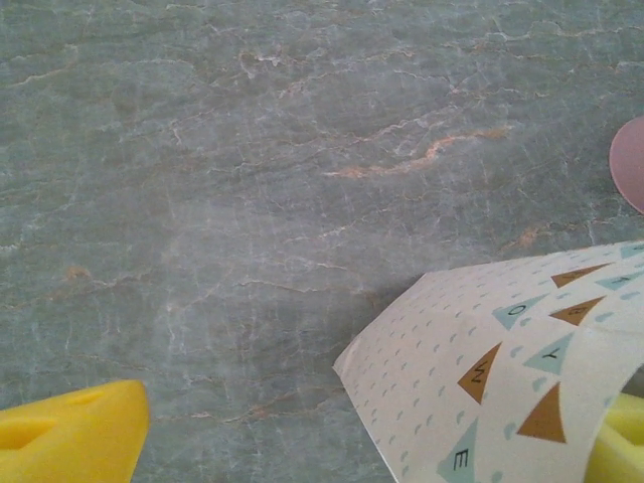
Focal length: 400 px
how far is it pixel (x=328, y=209) to pixel (x=64, y=289)
Use inches.
8.6 inches
How far from the camera would you say pixel (x=501, y=24) is? Use inches.
15.1 inches
What's the range from the camera to pixel (x=381, y=186)? Use inches.
13.6 inches
Pixel (x=64, y=289) and pixel (x=471, y=138): which one is nearer to the camera?
pixel (x=64, y=289)
